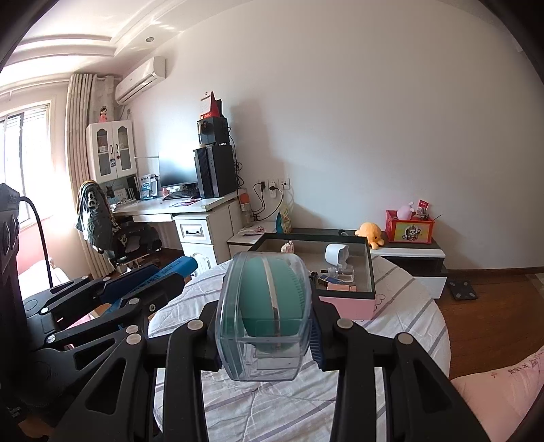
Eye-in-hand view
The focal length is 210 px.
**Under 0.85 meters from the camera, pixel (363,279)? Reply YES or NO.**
YES

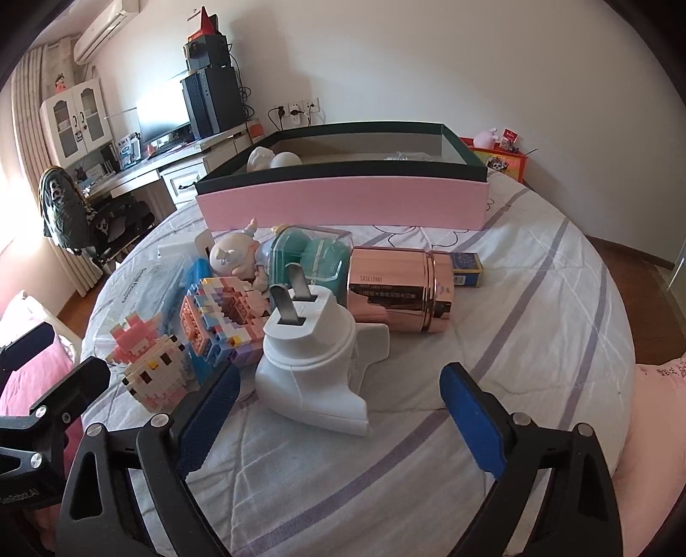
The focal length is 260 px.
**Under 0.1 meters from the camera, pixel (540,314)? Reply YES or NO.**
NO

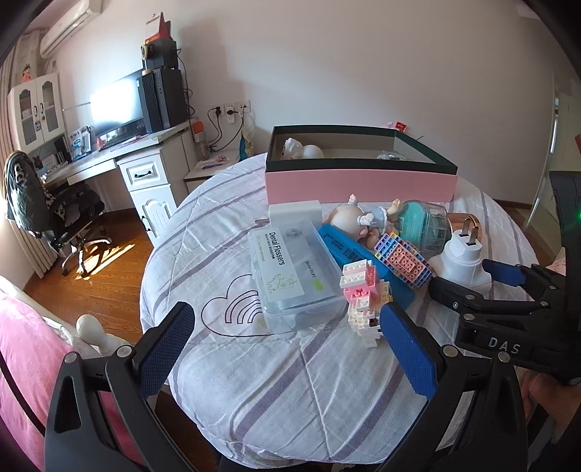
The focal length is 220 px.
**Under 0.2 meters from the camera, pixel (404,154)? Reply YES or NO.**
NO

